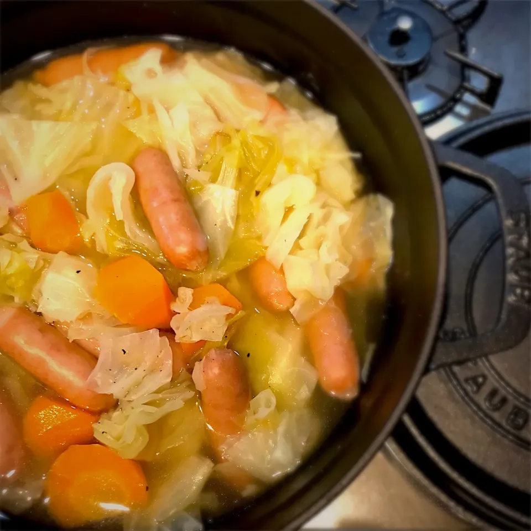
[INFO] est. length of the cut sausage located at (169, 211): 7.4 cm.
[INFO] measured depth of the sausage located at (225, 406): 42.6 cm.
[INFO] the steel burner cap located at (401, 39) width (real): 4.3 cm.
